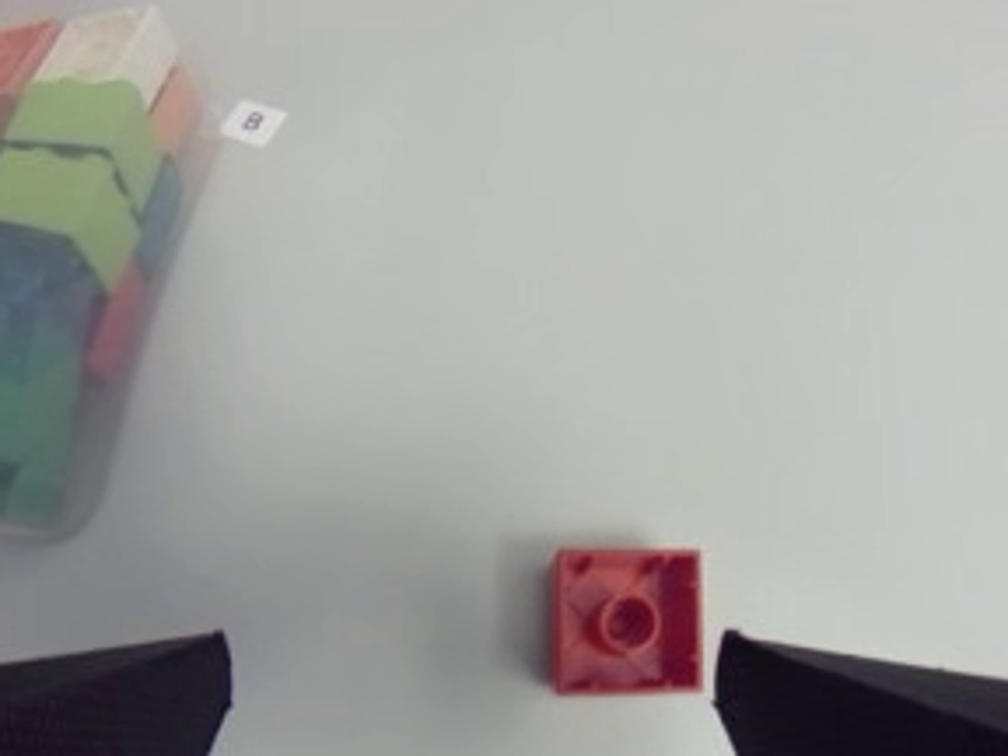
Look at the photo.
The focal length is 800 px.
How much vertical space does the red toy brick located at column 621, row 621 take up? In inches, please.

The red toy brick located at column 621, row 621 stands 1.1 inches high.

